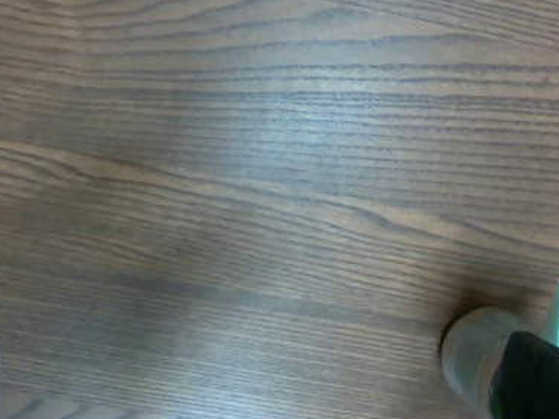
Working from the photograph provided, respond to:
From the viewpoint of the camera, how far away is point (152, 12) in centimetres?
28.5

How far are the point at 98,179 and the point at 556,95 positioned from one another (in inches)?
12.07

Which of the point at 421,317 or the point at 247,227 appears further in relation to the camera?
the point at 421,317

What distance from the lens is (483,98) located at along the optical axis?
323 mm

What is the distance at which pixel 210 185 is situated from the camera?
304 mm

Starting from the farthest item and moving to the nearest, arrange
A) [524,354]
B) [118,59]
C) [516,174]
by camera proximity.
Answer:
[516,174] > [118,59] > [524,354]

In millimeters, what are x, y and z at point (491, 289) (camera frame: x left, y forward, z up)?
(-144, 342, -55)

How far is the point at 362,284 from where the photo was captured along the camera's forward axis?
32.8 centimetres

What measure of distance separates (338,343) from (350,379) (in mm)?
28

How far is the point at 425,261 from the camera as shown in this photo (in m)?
0.332

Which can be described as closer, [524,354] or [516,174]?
[524,354]

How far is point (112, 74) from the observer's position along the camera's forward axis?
287 mm

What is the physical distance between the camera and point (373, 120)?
12.37 inches

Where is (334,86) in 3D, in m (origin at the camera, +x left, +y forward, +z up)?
(-0.034, 0.308, 0.079)

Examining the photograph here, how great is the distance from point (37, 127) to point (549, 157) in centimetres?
33.6

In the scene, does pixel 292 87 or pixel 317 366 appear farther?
pixel 317 366

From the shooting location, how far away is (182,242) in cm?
30.7

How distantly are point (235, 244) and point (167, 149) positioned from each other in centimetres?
7.5

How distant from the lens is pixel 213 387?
322 millimetres

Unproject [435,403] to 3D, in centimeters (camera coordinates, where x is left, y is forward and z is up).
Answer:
(-10.8, 34.7, -13.4)

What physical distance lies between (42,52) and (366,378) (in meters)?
0.300

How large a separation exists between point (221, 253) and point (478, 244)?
0.569 feet

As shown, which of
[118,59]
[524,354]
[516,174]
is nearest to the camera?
[524,354]
